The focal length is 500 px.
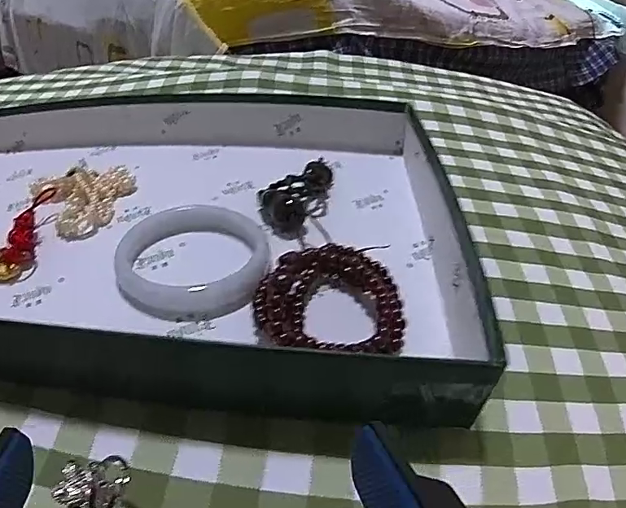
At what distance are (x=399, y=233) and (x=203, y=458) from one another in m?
0.148

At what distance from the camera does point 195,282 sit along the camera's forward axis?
0.679 feet

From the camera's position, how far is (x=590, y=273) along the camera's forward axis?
0.241 meters

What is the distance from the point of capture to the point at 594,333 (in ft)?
0.671

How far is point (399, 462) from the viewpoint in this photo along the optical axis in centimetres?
9.7

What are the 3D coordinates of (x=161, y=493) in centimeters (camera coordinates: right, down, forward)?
(-4.3, 7.2, 13.2)

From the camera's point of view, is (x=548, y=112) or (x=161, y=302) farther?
(x=548, y=112)

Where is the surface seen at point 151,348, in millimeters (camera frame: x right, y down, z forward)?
(-46, 27, 137)

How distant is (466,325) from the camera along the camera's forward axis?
0.176 meters

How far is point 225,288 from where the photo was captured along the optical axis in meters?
0.193

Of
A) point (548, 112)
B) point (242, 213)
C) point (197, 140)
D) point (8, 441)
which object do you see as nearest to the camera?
point (8, 441)

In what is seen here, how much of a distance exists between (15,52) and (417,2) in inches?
56.72

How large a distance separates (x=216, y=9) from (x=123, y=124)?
326mm

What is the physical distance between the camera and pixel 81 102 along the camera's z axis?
0.299 metres

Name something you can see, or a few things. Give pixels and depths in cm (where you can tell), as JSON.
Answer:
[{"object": "tray", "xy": [124, 359], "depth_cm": 14.1}, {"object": "white bangle", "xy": [194, 269]}, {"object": "dark red bead bracelet", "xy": [332, 298]}, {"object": "silver ring", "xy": [92, 493]}]

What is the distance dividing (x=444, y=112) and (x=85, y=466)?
35.8 centimetres

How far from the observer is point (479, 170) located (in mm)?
319

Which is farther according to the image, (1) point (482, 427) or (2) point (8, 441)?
(1) point (482, 427)
